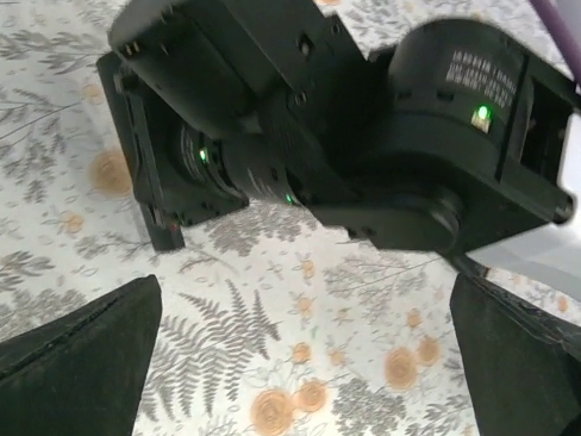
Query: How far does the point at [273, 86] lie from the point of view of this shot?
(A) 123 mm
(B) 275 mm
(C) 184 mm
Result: C
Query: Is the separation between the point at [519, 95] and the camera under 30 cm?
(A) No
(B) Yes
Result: B
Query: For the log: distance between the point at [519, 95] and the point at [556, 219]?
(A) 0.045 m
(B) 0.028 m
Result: A
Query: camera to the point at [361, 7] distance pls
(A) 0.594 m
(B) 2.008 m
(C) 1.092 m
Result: A
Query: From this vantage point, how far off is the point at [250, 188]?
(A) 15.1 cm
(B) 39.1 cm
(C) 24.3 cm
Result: C
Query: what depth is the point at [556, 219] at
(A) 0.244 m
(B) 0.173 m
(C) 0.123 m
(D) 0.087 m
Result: B
